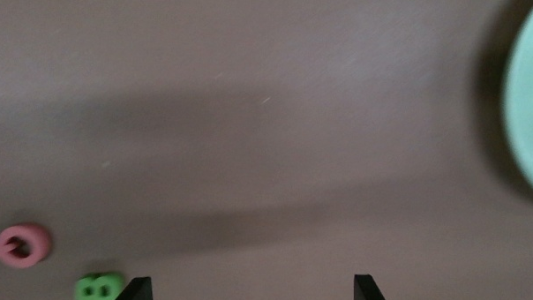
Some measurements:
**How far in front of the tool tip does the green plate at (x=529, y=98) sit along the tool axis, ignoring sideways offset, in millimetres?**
84 mm in the pointing direction.

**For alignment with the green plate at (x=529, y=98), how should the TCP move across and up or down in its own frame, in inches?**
Move 7.5 in to the right and 3.6 in up.

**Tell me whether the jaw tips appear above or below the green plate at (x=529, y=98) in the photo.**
In the photo, the jaw tips are below the green plate at (x=529, y=98).

